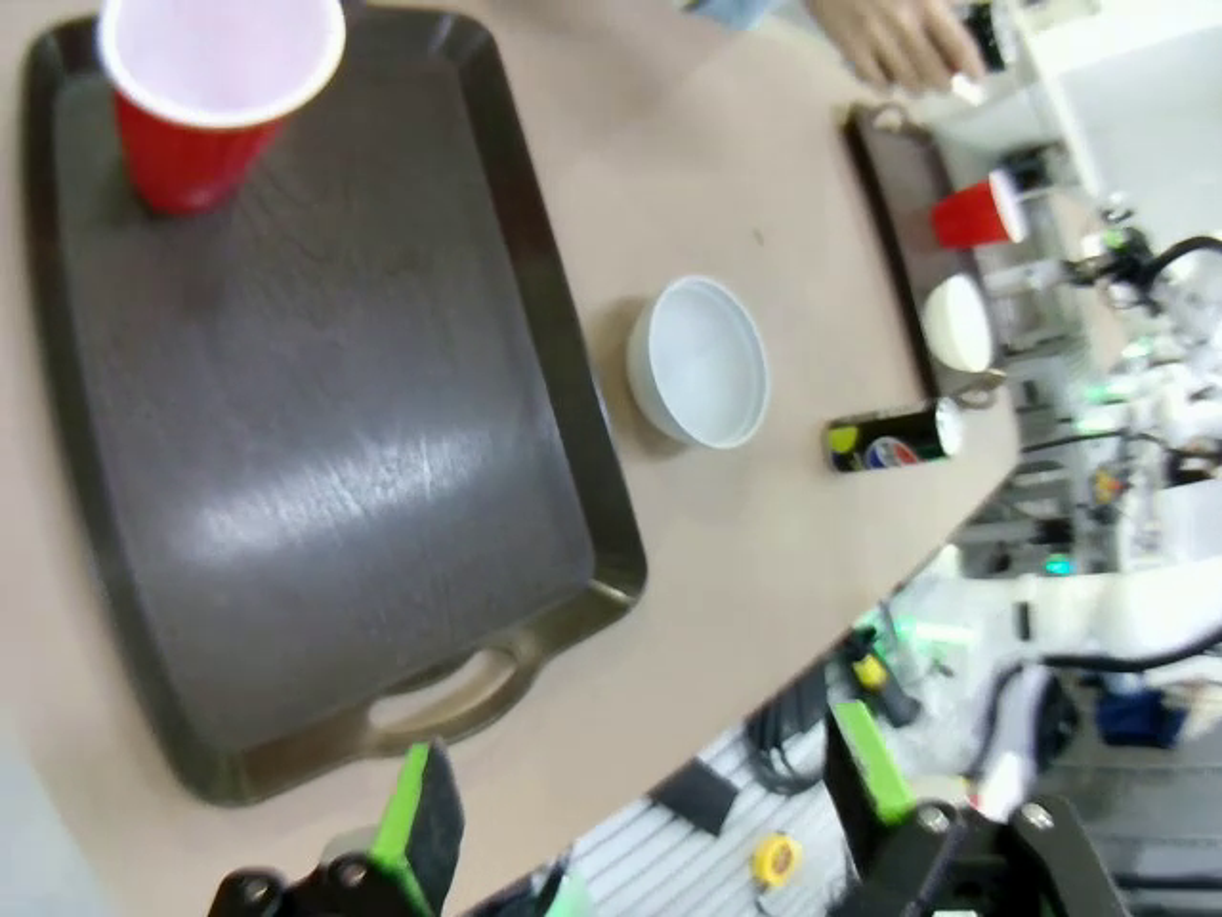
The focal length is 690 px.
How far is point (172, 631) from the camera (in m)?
0.273
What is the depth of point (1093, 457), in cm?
232.1
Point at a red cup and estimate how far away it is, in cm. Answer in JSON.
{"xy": [982, 214], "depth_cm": 75.6}
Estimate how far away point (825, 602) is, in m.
0.555
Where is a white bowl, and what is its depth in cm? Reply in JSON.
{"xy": [697, 363], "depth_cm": 47.9}
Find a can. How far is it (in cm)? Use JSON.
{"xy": [919, 434], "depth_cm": 47.8}
